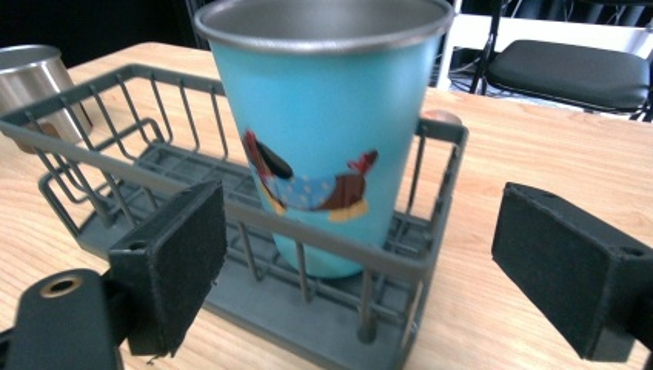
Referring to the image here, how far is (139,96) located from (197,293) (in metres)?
0.45

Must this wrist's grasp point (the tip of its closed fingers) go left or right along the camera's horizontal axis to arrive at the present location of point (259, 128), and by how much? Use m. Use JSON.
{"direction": "left", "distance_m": 0.031}

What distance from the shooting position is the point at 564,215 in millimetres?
68

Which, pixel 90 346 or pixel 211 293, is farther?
pixel 211 293

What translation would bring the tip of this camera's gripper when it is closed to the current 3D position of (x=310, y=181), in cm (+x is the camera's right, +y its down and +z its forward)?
(-1.4, -0.8, 0.5)

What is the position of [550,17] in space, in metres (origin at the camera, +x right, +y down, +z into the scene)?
(1.133, -0.841, 1.674)

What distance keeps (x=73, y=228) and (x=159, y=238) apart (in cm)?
21.7

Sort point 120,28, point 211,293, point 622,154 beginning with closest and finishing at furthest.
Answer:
point 211,293 < point 622,154 < point 120,28

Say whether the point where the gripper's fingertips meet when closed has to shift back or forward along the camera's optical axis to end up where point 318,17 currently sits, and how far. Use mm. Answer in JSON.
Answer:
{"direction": "forward", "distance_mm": 33}

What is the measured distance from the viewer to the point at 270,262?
0.19 metres

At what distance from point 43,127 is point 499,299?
0.42 meters

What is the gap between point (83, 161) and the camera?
157mm

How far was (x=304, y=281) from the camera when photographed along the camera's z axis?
15.2 cm

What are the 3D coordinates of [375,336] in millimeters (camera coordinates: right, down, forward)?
(24, 76, 166)

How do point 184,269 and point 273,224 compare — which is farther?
point 273,224

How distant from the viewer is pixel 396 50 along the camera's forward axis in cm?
9.0

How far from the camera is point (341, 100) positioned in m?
0.10

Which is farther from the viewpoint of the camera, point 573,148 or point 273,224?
point 573,148

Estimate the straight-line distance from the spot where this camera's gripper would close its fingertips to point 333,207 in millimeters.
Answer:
14

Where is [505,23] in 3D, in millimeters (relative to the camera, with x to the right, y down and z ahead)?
(837, -747, 1544)

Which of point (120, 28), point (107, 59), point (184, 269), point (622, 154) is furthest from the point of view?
point (120, 28)

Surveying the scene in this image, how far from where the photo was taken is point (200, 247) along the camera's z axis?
0.07 meters

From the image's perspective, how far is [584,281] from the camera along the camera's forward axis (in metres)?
0.06

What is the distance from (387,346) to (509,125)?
298 millimetres

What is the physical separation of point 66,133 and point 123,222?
0.18 m

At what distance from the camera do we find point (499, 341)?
7.19 inches

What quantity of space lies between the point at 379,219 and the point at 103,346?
0.363ft
